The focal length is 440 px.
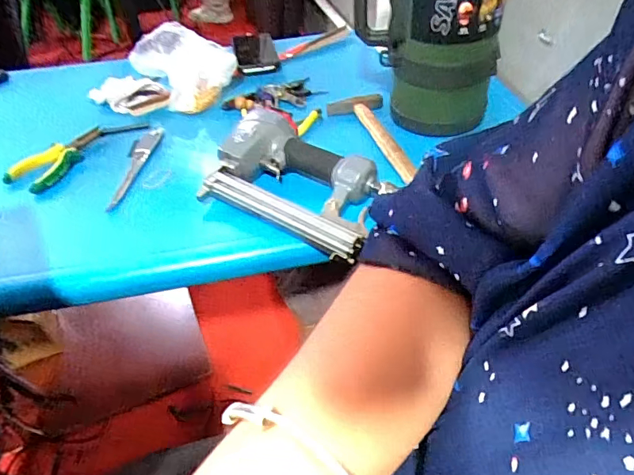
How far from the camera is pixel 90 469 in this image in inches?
32.72

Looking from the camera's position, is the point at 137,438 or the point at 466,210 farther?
the point at 137,438

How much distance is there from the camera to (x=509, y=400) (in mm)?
172

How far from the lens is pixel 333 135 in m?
0.73

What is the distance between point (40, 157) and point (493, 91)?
0.66 m

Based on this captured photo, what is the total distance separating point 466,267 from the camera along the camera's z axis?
0.714 ft

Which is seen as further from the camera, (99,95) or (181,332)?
(181,332)

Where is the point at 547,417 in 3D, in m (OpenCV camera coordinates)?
(0.079, 0.062, 0.152)

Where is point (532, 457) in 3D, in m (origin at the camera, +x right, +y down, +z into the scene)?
(0.072, 0.074, 0.148)

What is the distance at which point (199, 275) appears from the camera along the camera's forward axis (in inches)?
20.21

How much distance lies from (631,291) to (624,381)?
3.1 cm

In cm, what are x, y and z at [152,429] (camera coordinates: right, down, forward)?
(-32.9, 38.4, 88.5)

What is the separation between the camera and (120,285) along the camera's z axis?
1.638 feet

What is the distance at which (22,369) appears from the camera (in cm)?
94.3

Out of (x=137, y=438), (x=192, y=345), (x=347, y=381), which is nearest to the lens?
(x=347, y=381)

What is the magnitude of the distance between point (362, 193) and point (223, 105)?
358mm

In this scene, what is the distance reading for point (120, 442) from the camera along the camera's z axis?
87.0 cm

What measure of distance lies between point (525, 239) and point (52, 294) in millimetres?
479

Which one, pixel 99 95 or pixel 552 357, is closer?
pixel 552 357

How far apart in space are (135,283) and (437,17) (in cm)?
48.2

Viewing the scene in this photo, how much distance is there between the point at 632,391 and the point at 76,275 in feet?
1.68

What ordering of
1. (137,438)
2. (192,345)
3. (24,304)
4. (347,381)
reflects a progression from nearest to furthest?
1. (347,381)
2. (24,304)
3. (137,438)
4. (192,345)

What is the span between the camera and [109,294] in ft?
1.64
